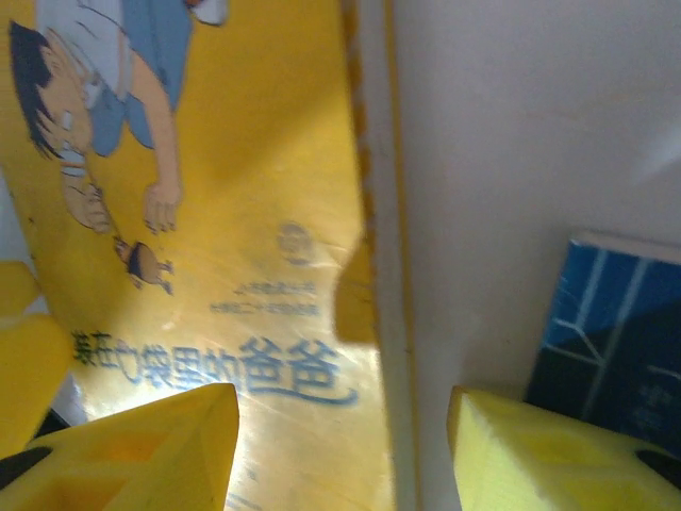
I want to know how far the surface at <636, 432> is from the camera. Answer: roughly 7.7 cm
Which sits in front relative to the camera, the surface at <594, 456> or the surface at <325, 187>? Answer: the surface at <594, 456>
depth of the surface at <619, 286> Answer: roughly 7.2 cm
